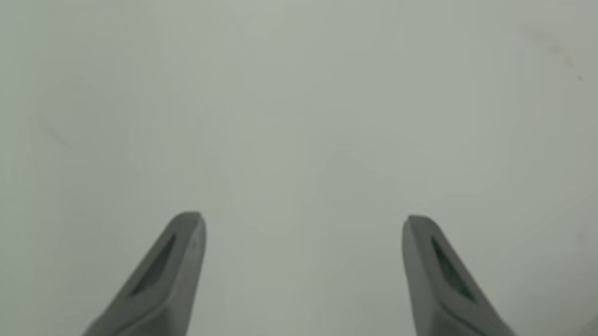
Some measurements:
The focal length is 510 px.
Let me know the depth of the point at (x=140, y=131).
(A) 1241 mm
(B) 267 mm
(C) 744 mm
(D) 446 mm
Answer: (D)
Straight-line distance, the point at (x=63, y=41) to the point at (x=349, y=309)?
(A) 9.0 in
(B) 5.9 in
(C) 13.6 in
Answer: (C)
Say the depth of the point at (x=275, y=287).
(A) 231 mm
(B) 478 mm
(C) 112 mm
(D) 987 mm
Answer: (B)
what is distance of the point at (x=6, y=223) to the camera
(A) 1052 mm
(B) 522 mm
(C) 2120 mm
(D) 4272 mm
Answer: (B)
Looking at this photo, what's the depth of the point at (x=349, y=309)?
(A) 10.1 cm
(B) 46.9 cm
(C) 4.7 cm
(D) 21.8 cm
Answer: (B)
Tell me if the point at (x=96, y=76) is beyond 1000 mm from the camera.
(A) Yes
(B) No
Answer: (B)
